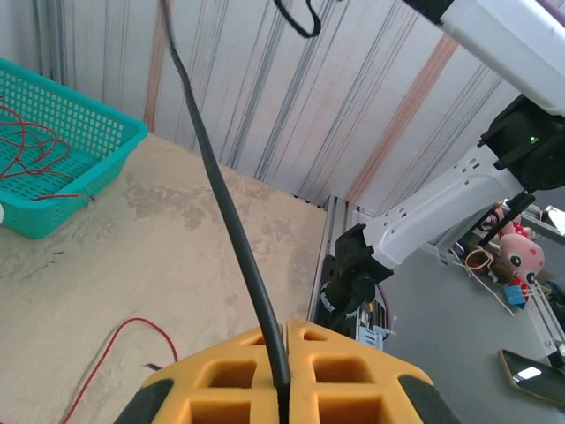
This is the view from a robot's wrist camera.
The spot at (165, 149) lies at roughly 0.74m from the camera.
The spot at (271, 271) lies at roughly 0.60m from the camera.
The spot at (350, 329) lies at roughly 0.56m from the camera.
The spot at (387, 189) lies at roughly 0.80m from the camera.
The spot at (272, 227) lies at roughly 0.68m from the camera.
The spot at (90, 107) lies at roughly 0.59m from the camera.
